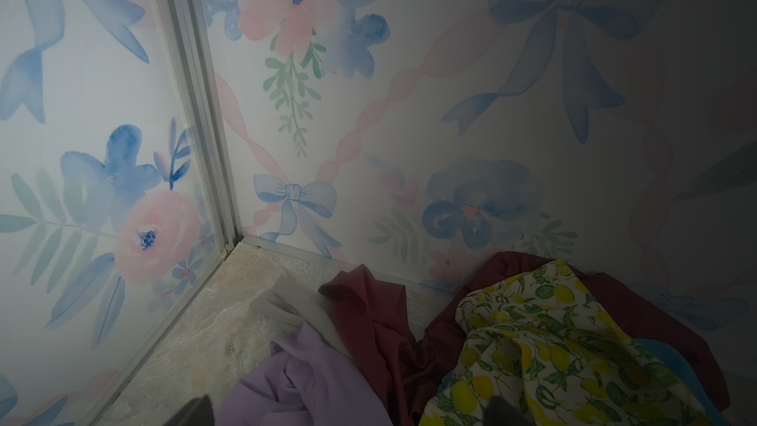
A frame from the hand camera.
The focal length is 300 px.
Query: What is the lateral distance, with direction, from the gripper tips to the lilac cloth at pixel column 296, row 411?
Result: left: 4.6 cm
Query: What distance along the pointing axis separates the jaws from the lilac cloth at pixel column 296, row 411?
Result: around 12.5 cm
